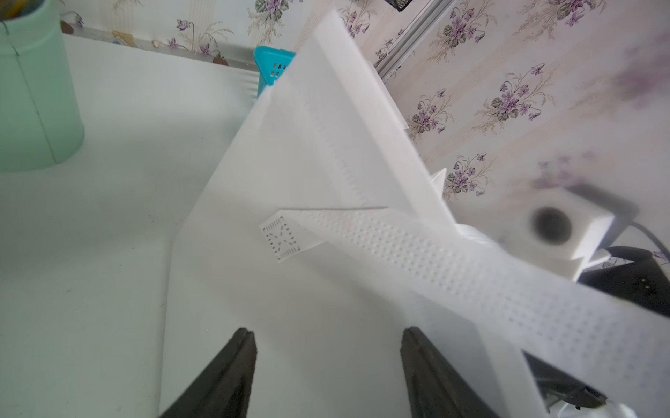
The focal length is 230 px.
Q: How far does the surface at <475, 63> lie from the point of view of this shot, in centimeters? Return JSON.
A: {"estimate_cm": 63.1}
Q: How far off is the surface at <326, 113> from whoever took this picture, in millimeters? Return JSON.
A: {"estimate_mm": 94}
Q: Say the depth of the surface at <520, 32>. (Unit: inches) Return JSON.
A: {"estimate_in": 22.1}
